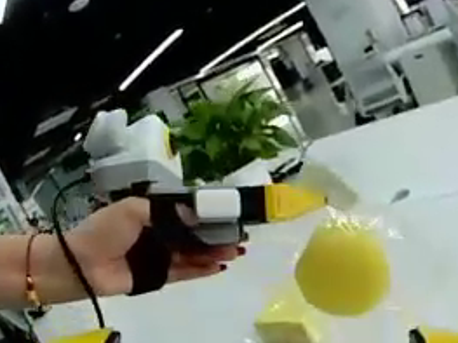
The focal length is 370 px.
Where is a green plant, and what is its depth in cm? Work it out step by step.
Pixel: (220, 136)
Edges: (221, 102), (242, 166)
Apparent size = sqrt((242 - 221)^2 + (166 - 102)^2) = 67 px
Actual size: about 17.6 cm
Depth = focal length * actual size / apparent size = 370 * 17.6 / 67 = 97.2 cm
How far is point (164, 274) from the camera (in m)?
0.289
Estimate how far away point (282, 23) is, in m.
5.623
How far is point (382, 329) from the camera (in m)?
0.367
